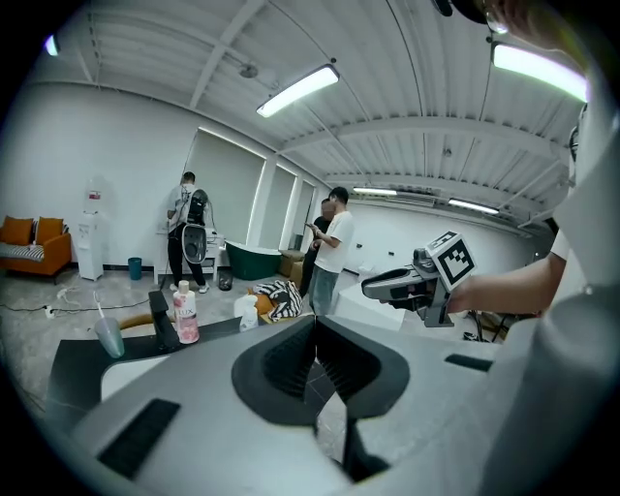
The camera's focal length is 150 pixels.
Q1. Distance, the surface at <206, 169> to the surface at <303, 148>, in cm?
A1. Roughly 199 centimetres

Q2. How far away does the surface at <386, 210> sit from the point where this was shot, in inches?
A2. Roughly 171 inches

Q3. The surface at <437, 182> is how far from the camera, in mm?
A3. Roughly 2348 millimetres

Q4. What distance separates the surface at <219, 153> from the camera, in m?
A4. Roughly 2.20 metres

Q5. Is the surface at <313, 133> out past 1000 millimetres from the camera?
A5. Yes

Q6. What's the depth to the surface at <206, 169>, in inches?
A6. Roughly 84 inches

